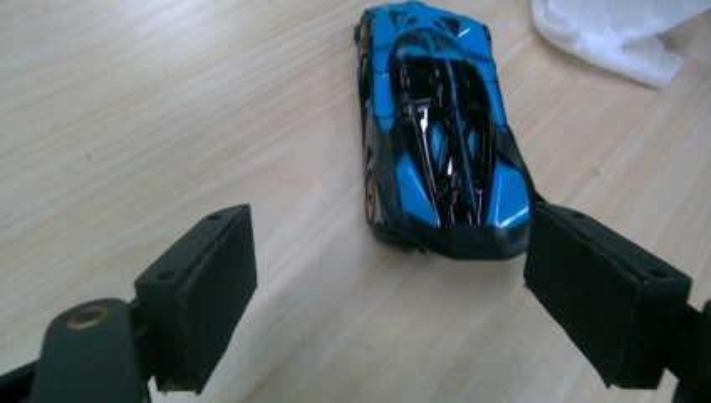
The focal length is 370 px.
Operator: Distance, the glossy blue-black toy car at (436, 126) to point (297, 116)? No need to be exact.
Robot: 0.07 m.
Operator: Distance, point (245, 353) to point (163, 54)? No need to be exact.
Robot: 0.15 m.
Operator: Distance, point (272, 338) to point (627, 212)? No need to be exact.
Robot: 0.18 m.
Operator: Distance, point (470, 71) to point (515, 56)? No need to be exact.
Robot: 0.08 m.
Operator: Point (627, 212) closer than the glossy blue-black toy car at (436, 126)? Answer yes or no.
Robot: No.
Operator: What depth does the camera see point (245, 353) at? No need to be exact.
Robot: 0.13 m.
